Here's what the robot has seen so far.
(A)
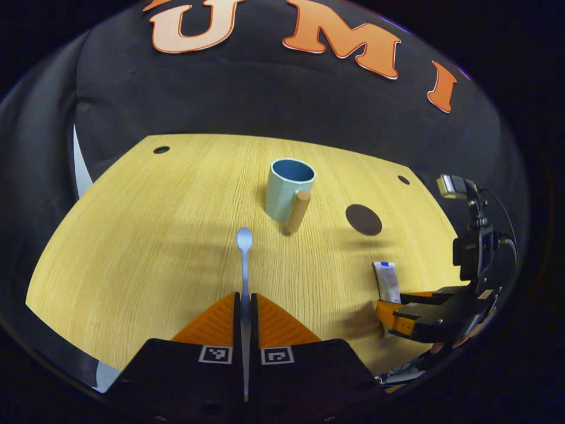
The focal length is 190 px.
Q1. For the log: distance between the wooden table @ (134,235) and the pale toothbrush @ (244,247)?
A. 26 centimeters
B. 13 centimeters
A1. A. 26 centimeters

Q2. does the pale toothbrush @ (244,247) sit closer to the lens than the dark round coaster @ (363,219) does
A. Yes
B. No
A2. A. Yes

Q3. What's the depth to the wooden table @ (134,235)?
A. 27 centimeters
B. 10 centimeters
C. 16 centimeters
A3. A. 27 centimeters

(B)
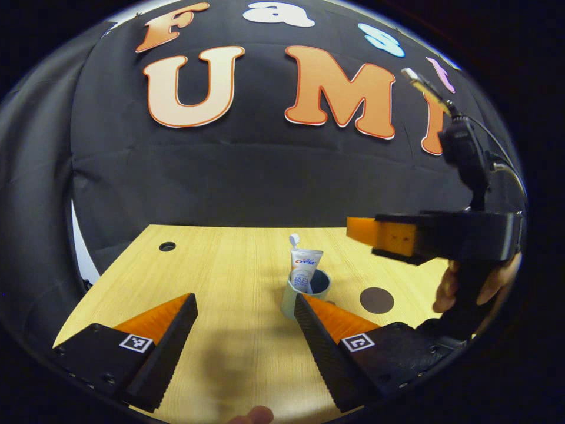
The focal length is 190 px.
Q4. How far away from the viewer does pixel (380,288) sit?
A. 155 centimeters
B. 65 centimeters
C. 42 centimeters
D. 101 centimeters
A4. C. 42 centimeters

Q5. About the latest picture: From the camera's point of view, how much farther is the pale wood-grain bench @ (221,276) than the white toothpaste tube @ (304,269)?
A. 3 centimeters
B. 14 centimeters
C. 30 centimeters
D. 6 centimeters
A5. B. 14 centimeters

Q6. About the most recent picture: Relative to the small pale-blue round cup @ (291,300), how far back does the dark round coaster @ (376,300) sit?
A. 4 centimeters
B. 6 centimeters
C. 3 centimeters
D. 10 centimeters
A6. B. 6 centimeters

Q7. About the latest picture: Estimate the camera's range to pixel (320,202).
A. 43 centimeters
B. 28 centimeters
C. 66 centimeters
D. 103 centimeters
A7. C. 66 centimeters

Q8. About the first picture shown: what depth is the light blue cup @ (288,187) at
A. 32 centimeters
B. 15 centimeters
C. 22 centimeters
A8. A. 32 centimeters

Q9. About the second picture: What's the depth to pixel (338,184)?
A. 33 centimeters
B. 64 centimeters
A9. B. 64 centimeters

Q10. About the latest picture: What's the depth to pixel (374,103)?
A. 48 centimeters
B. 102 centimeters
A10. A. 48 centimeters

